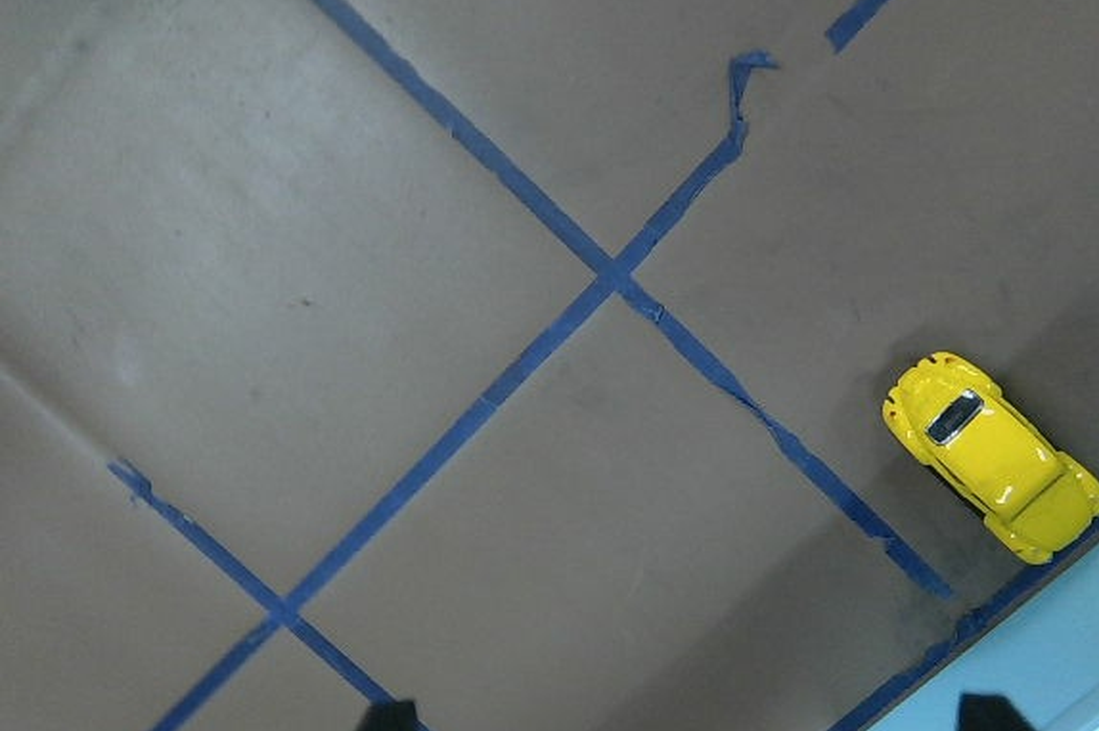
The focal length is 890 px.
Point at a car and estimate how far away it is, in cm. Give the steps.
Pixel: (946, 412)
Edge pixels: (906, 371), (1076, 537)
Apparent size = sqrt((1076 - 906)^2 + (537 - 371)^2) = 238 px
Actual size ≈ 10.4 cm
Depth = focal length * actual size / apparent size = 890 * 10.4 / 238 = 38.9 cm
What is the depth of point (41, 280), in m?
0.423
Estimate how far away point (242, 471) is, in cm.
43.6
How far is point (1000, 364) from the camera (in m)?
0.399
